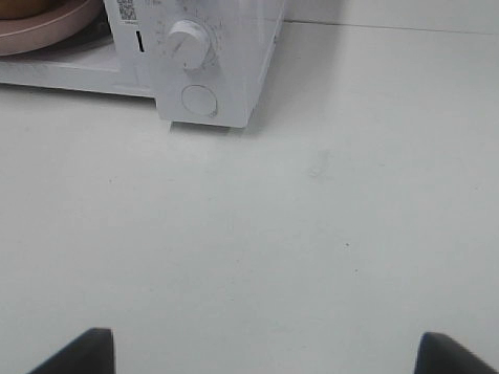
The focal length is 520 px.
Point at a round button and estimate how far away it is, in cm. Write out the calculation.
Pixel: (189, 42)
Edges: (176, 60), (201, 26)
Span in pixels = √((201 − 176)² + (60 − 26)²) = 42 px
Actual span ≈ 3.5 cm
Distance from the camera = focal length × actual span ÷ span in pixels = 520 × 3.5 ÷ 42 = 43.3 cm
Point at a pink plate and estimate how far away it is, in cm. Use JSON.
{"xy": [65, 20], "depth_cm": 54.9}
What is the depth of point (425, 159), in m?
0.509
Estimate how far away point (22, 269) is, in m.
0.437
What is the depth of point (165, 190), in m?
0.492
